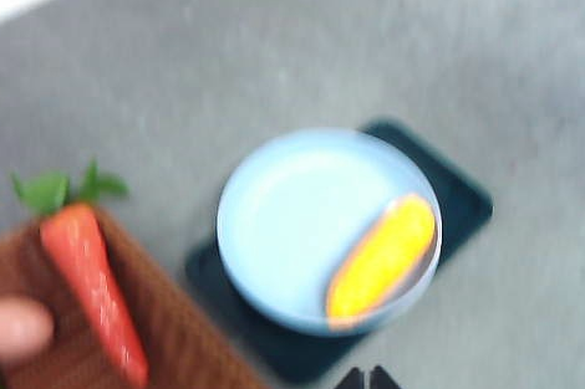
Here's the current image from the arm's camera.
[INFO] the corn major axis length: 13.9 cm
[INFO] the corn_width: 5.0 cm
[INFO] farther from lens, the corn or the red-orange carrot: The corn
